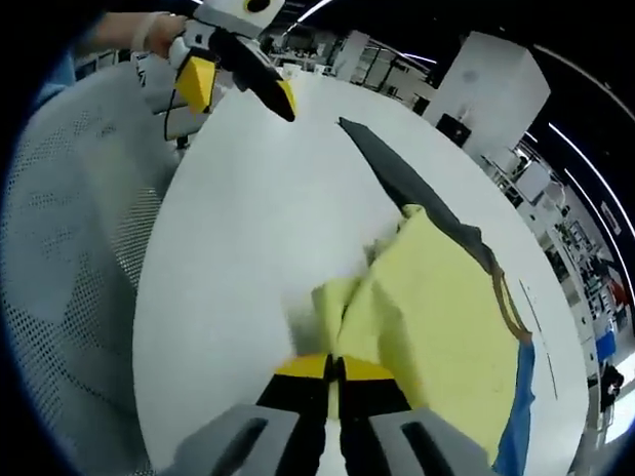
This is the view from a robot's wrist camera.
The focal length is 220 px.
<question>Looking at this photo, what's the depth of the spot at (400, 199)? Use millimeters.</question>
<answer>286 millimeters</answer>
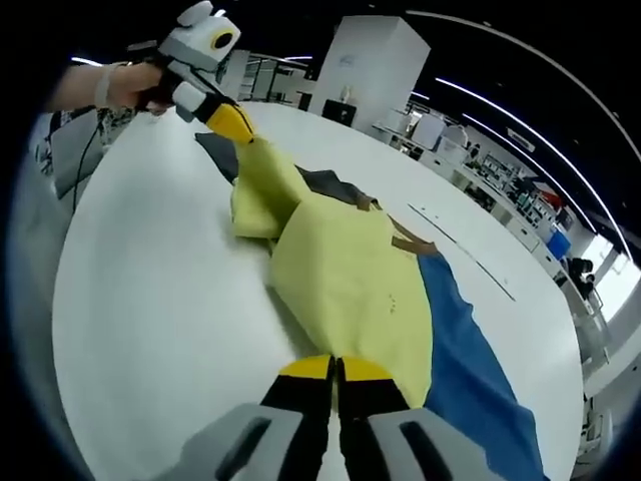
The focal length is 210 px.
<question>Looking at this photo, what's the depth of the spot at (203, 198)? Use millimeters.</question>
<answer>219 millimeters</answer>
